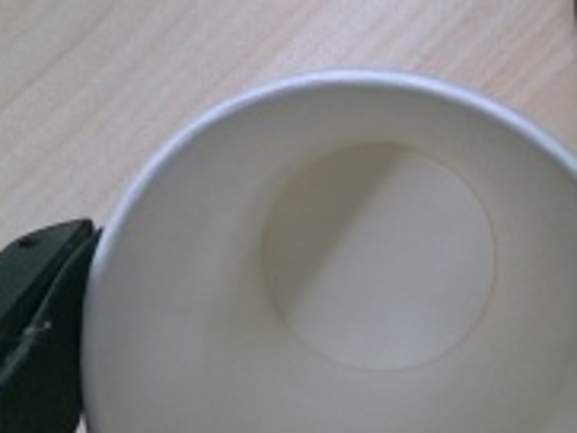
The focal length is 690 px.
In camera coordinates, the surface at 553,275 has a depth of 9 centimeters.
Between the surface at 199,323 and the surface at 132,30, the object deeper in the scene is the surface at 132,30.
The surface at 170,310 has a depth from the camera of 10 centimeters.
